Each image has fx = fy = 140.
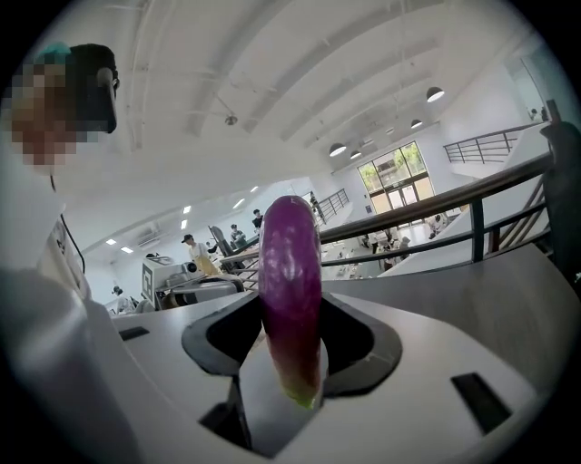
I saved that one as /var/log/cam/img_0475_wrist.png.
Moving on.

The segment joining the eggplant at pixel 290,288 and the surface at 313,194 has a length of 5.94 m.
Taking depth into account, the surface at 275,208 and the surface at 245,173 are 3.47 m apart.
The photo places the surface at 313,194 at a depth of 5.76 m.
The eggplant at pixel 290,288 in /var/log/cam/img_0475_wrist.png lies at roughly 0.08 m from the camera.
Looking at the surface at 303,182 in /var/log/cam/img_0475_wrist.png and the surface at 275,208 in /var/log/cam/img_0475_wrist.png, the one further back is the surface at 303,182 in /var/log/cam/img_0475_wrist.png.
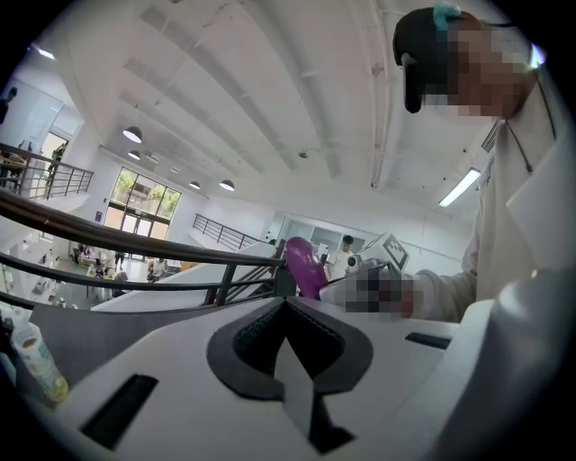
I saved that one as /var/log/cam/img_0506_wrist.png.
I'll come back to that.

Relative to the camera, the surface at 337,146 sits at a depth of 2.66 m.
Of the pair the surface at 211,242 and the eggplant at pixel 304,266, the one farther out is the surface at 211,242.
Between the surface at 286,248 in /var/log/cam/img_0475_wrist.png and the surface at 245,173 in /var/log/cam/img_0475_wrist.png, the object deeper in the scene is the surface at 245,173 in /var/log/cam/img_0475_wrist.png.
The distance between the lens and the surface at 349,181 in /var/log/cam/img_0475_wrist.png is 6.55 m.
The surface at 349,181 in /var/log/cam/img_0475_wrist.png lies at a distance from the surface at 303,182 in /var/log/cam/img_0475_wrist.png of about 2.55 m.
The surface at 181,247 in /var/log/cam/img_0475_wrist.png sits 4.84 m from the camera.
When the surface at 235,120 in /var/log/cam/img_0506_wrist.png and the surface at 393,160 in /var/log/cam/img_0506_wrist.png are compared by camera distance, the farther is the surface at 235,120 in /var/log/cam/img_0506_wrist.png.
